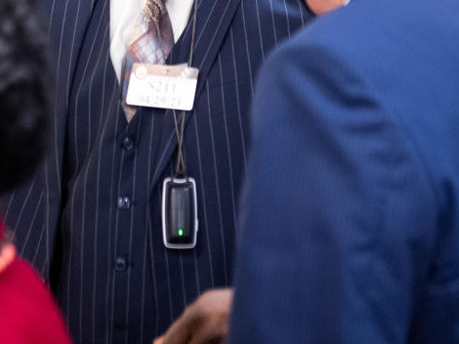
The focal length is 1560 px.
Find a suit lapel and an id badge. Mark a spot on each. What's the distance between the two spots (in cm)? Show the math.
Suit lapel: pixel (215, 11), depth ≈ 170.6 cm
Id badge: pixel (162, 86), depth ≈ 165.5 cm
Offset across the image ≈ 9.9 cm
Depth offset = 170.6 − 165.5 = 5.1 cm
Distance = √(offset across the image² + depth offset²) = √(9.9² + 5.1²) = 11.1 cm
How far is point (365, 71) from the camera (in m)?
1.176
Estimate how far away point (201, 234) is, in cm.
162.3
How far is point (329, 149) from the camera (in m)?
1.172
